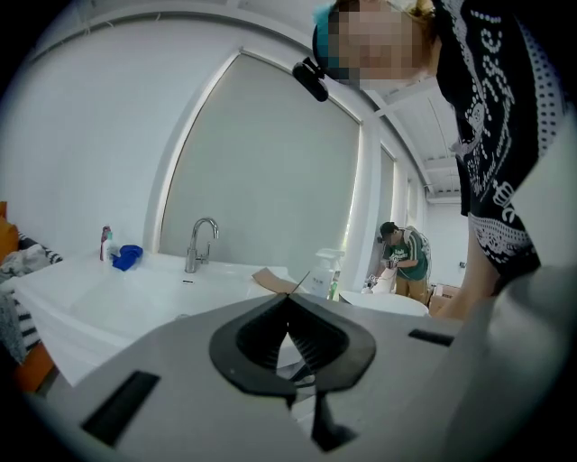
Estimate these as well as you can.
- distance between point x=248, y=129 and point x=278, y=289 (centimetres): 100.8
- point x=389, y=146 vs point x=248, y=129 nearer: point x=248, y=129
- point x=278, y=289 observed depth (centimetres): 58.0
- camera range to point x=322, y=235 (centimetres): 117.7
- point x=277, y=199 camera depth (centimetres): 94.1
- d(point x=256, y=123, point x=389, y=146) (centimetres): 209.2
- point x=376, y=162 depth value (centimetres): 126.1
